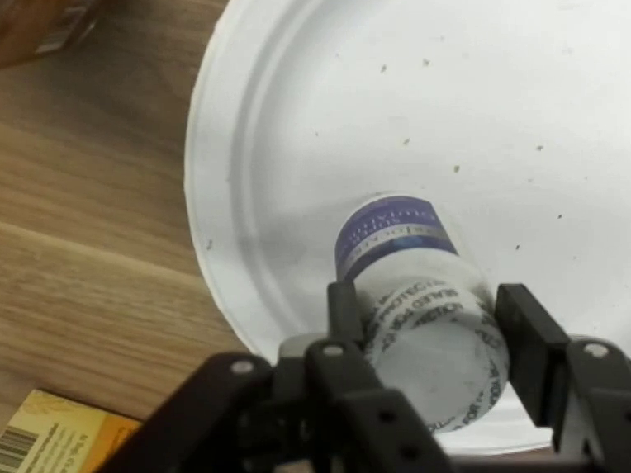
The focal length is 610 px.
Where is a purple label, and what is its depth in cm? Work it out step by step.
Location: (395, 224)
Opposite edges: (335, 247), (440, 219)
Apparent span = √((440 − 335)² + (247 − 219)²) = 109 px
Real span ≈ 3.6 cm
Distance from the camera = focal length × real span ÷ apparent span = 610 × 3.6 ÷ 109 = 20.1 cm
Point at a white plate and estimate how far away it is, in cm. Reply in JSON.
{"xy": [582, 85], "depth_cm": 20.9}
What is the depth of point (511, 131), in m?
0.216
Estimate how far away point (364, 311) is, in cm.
16.4
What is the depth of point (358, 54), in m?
0.202
